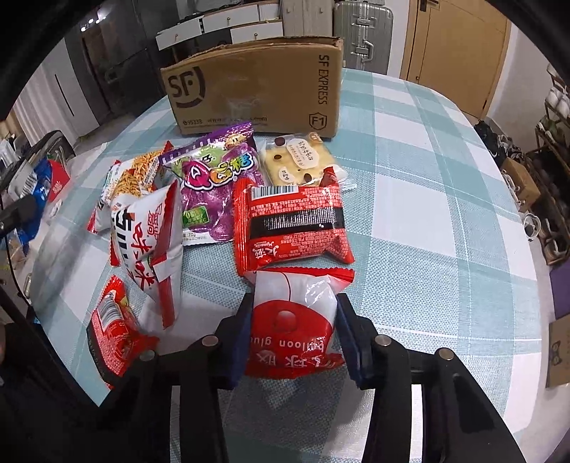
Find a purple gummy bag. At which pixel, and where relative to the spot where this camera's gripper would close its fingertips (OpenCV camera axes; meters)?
(217, 185), offset (-0.065, -0.087, 0.039)

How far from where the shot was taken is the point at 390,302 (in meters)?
0.14

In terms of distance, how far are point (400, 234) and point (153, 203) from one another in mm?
178

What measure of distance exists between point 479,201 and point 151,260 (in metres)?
0.31

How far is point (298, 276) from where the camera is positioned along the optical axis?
0.13 metres

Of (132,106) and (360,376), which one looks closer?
(360,376)

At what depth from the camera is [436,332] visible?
0.409ft

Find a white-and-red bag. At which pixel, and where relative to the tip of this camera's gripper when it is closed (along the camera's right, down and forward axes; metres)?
(150, 246), offset (-0.083, -0.037, -0.026)

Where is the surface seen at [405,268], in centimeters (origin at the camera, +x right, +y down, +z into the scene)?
(8.4, 1.7, 15.1)

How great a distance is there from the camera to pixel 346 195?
0.616 ft

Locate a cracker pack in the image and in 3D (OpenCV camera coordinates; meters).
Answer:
[303, 157], at (0.007, -0.082, 0.190)

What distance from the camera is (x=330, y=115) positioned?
0.20 metres

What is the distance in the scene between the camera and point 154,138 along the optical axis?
0.28 m

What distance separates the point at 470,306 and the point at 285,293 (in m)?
0.15

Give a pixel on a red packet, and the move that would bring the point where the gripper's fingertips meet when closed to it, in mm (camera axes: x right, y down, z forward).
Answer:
(292, 224), offset (-3, -50, 8)

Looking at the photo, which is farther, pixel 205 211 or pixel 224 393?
pixel 205 211

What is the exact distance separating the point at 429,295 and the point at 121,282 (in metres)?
0.24

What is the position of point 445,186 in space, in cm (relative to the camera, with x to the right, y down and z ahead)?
(16.6, -6.7, 19.3)

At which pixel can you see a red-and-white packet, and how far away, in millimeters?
(292,321), 112 millimeters

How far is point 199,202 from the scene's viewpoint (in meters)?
0.16

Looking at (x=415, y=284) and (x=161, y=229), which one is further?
(x=415, y=284)

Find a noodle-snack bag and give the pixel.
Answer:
[139, 175]

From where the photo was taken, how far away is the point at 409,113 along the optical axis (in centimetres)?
27.9
